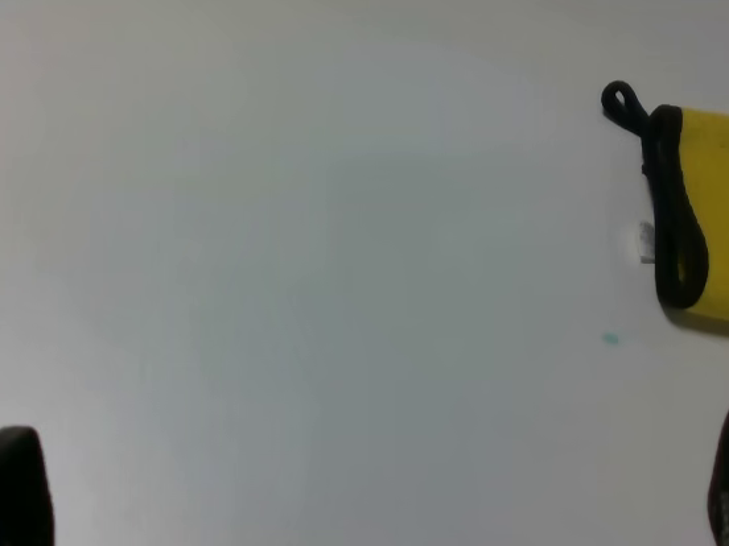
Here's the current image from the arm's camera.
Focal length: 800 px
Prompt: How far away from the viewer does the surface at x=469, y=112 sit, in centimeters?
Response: About 48.5 cm.

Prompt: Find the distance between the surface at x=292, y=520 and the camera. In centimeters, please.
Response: About 35.0 cm.

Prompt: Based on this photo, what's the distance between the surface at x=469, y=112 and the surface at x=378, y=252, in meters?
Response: About 0.118 m.

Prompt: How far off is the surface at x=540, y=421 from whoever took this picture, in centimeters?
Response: About 38.8 cm.

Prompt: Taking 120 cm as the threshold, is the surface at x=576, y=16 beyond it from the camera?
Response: No.

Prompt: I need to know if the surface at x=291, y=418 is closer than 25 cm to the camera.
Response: No.

